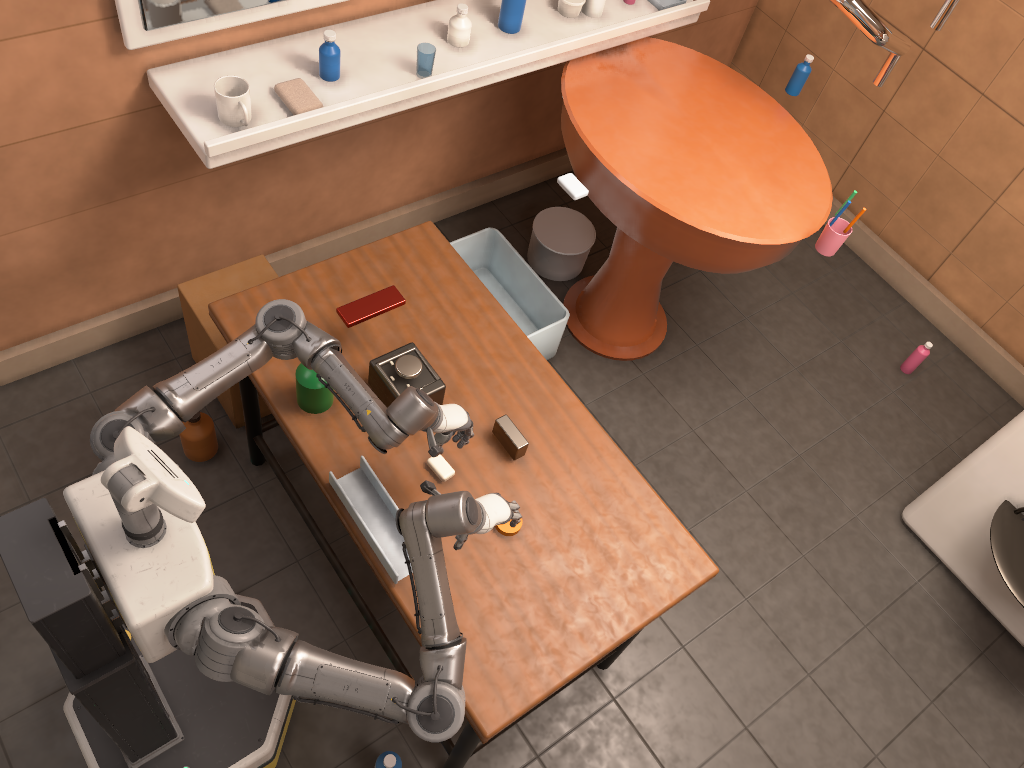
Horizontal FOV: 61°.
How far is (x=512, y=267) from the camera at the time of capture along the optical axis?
3.392 meters

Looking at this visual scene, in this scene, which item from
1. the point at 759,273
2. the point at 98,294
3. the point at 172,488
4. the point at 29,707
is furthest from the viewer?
the point at 759,273

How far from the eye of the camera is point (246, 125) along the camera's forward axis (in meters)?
2.285

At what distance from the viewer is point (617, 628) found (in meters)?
1.953

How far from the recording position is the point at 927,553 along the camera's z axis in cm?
316.8

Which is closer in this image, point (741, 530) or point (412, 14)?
point (412, 14)

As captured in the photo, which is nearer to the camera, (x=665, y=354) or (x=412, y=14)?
(x=412, y=14)

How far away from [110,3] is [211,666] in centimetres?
169.4

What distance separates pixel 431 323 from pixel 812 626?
1680mm

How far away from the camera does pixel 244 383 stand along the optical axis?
2501 mm

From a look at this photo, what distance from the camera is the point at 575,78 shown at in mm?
2807

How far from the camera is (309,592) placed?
2.689m

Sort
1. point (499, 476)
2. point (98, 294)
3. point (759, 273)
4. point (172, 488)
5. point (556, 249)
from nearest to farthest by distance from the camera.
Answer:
point (172, 488)
point (499, 476)
point (98, 294)
point (556, 249)
point (759, 273)

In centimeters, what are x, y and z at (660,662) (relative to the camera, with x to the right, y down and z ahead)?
(47.4, 88.9, 275.8)

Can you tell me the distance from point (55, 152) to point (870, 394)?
10.042 ft

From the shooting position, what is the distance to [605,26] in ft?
9.280

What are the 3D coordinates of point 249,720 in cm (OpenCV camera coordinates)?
(-67.3, 86.3, 221.6)

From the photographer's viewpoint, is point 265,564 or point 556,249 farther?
point 556,249

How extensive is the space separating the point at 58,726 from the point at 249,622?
1260mm

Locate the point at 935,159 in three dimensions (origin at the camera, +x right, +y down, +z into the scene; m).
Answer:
(1.755, -0.930, 3.579)

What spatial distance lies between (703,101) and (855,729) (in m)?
2.087

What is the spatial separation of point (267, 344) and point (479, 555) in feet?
2.220

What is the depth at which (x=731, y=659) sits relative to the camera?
2806 mm
